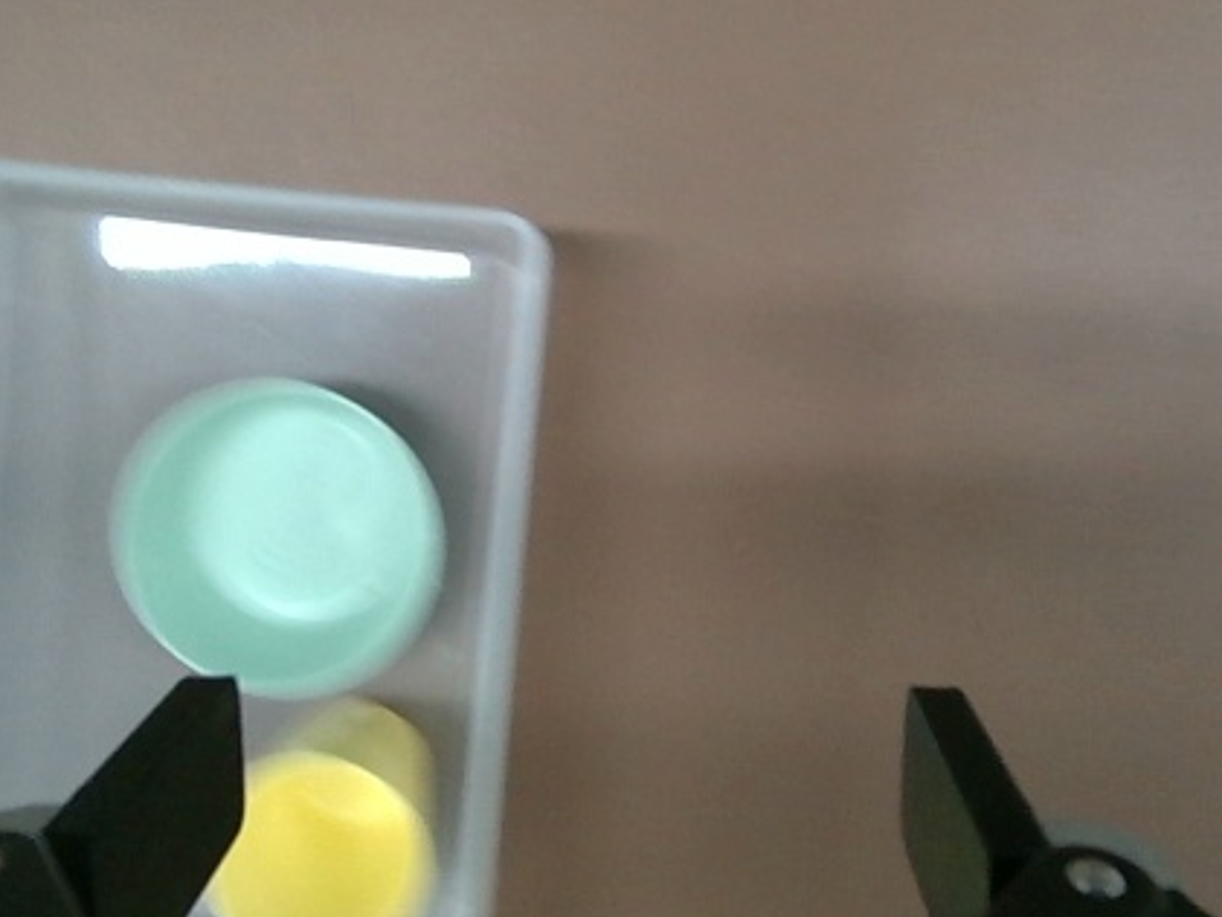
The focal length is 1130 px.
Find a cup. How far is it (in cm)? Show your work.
Pixel: (274, 526)
Edge pixels: (114, 539), (442, 539)
Size in pixels = 442 − 114 = 328 px
Real size ≈ 12.9 cm
Distance = focal length × real size ÷ size in pixels = 1130 × 12.9 ÷ 328 = 44.4 cm
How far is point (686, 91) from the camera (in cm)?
48.0
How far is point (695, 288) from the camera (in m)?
0.484
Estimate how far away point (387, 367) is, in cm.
47.7
